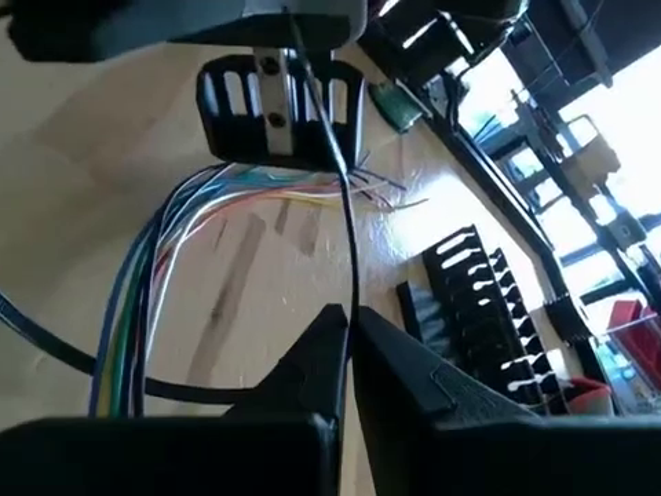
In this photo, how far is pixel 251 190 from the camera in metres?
0.230

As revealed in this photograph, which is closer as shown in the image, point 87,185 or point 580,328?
point 87,185

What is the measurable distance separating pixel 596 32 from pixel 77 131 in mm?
2873

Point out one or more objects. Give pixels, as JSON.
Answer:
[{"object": "cables", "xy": [165, 269]}, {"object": "zip tie", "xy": [347, 207]}]

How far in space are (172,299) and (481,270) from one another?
0.225 m

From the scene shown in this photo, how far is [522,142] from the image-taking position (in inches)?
96.85

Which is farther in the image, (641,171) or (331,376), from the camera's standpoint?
(641,171)

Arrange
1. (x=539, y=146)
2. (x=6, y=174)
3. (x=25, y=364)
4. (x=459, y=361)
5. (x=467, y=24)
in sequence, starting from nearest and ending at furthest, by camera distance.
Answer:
(x=25, y=364)
(x=6, y=174)
(x=459, y=361)
(x=467, y=24)
(x=539, y=146)

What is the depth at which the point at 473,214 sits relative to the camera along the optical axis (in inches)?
21.31

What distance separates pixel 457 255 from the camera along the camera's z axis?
34.2 centimetres

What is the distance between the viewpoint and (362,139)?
39.1cm

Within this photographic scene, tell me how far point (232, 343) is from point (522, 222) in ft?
2.025

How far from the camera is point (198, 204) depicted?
18.8 centimetres

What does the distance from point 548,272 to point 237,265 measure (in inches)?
24.51

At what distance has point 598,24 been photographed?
2.350 m

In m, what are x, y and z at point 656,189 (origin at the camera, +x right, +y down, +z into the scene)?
(2.159, -0.389, 3.050)

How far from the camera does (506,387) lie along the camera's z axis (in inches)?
10.82

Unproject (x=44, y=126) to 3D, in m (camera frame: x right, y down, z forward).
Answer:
(-0.103, -0.044, 0.154)
